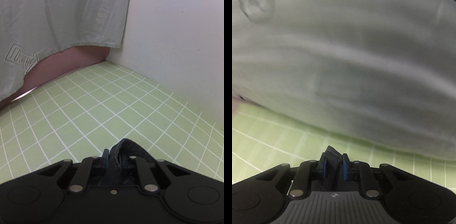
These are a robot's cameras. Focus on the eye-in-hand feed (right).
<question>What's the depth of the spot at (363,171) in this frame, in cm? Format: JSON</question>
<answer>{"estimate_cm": 8.0}</answer>
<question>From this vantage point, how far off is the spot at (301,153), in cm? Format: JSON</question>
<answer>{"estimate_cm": 17.5}</answer>
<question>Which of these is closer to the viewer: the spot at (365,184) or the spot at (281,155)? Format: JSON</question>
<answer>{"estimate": "spot at (365,184)"}</answer>
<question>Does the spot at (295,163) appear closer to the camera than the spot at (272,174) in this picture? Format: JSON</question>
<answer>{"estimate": false}</answer>
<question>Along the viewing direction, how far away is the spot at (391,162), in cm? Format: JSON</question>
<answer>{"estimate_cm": 17.0}</answer>
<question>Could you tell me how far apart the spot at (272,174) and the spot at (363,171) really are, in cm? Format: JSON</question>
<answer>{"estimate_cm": 6.4}</answer>
